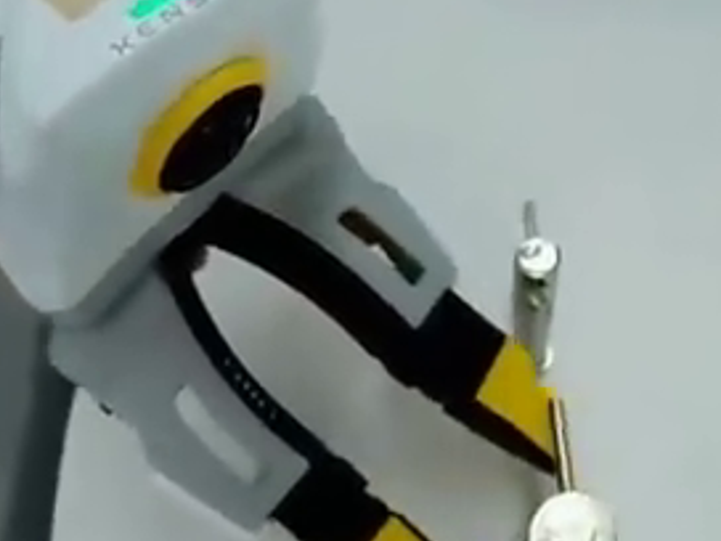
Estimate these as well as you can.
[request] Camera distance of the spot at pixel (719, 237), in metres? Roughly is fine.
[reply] around 0.21 metres
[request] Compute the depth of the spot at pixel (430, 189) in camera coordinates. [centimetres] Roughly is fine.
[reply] around 25 centimetres
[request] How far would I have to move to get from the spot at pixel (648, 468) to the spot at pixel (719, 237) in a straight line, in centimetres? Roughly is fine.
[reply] around 11 centimetres
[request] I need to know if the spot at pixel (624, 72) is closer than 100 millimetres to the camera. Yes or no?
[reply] no
